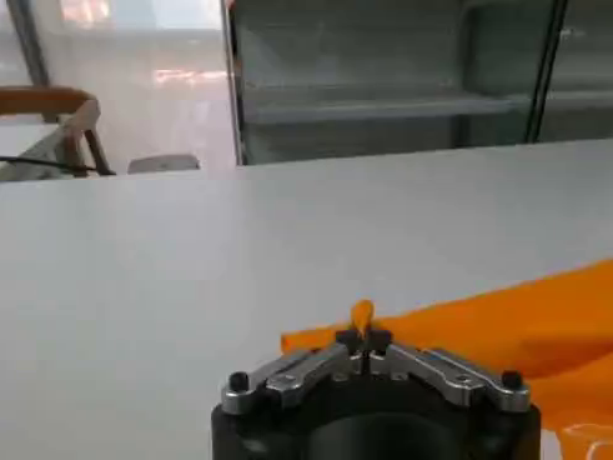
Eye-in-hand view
[INFO] Euclidean the surface at (70, 220)–the surface at (448, 143) (m): 1.61
[INFO] sensor-to-surface at (341, 35) distance (m): 1.52
[INFO] the surface at (587, 70) range from camera (m): 1.68
[INFO] depth of the surface at (285, 138) (m): 1.63
[INFO] estimated depth of the surface at (190, 153) (m): 1.80
[INFO] the surface at (70, 220) distance from viewpoint (m): 0.44
[INFO] the surface at (49, 424) range from camera (m): 0.22
[INFO] the surface at (448, 143) distance to camera (m): 1.75
